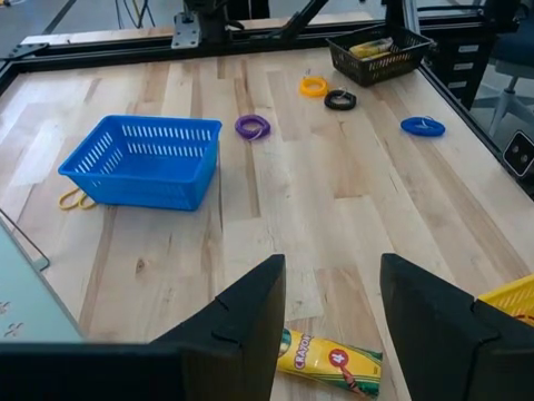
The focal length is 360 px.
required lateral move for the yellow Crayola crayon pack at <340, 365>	right
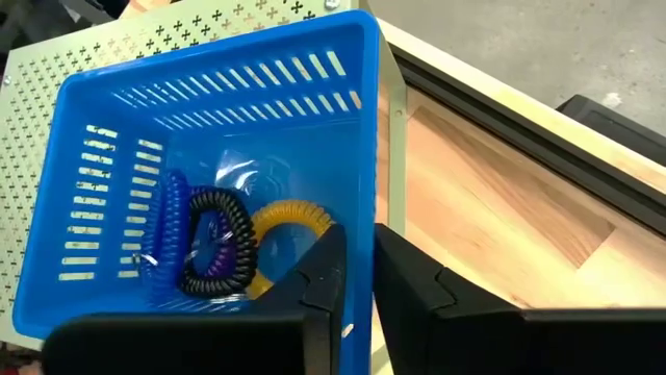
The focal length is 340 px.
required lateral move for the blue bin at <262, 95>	left
